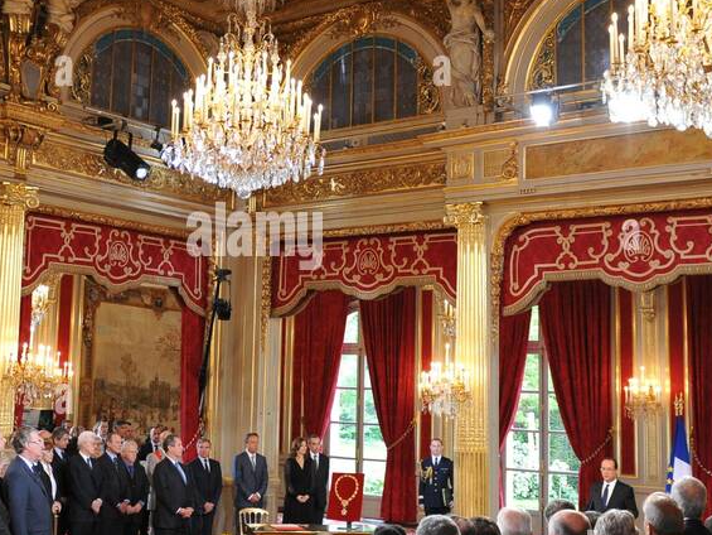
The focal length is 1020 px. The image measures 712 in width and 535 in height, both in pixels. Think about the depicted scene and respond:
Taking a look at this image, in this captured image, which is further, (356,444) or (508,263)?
(356,444)

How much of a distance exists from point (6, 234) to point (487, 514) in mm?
6126

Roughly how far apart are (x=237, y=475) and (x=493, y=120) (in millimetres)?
5063

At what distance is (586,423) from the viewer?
44.3 feet

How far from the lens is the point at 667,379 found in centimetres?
1374

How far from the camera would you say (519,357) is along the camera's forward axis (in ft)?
40.3

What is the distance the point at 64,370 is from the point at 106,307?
2.04 metres

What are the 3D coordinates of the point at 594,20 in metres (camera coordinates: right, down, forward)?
(2.62, -2.74, 11.76)

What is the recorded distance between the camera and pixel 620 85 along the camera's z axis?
8.00m

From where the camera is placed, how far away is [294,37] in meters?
13.9

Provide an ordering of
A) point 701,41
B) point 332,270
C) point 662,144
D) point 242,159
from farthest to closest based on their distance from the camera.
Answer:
point 332,270
point 662,144
point 242,159
point 701,41

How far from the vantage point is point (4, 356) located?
35.4 ft

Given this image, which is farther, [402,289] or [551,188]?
[402,289]

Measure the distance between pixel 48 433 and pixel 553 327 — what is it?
23.8 feet

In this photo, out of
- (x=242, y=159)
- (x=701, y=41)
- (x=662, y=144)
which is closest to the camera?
(x=701, y=41)

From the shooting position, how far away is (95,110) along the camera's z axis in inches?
487

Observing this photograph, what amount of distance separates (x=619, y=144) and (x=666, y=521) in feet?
24.1

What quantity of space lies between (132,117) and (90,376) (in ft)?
11.8

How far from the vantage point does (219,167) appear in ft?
29.5

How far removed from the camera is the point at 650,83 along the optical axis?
7565 mm

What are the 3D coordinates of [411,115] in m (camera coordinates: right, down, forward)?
(0.66, -1.88, 12.85)

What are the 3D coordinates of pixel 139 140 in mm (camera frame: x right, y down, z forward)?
(-2770, -1608, 12780)
